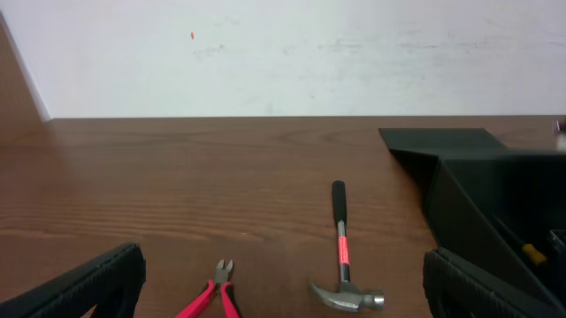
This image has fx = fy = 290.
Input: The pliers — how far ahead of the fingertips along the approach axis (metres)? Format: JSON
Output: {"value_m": 0.101}
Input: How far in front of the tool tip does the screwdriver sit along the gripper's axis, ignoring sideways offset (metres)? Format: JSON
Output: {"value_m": 0.132}
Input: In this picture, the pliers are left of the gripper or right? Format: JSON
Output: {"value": "left"}
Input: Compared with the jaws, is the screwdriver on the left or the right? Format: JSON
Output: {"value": "right"}
